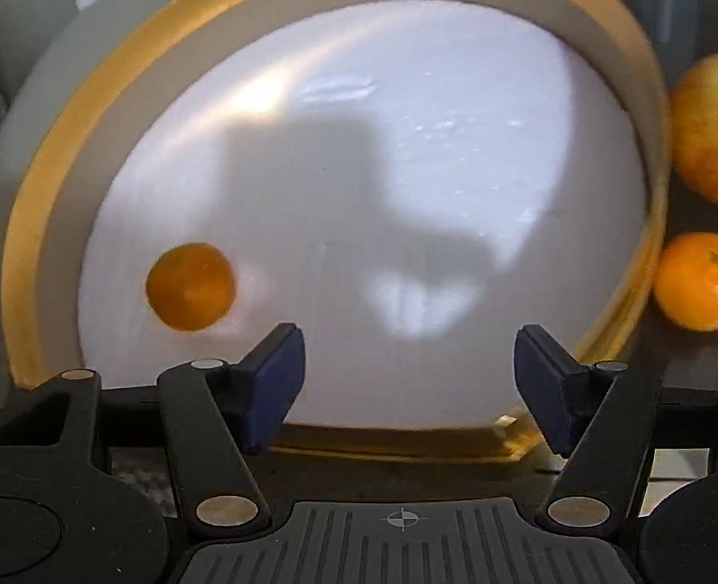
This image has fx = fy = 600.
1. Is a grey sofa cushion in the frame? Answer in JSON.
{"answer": false}
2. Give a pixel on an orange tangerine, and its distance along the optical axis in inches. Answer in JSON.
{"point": [190, 286], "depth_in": 11.8}
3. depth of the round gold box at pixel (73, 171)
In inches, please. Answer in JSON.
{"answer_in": 14.0}
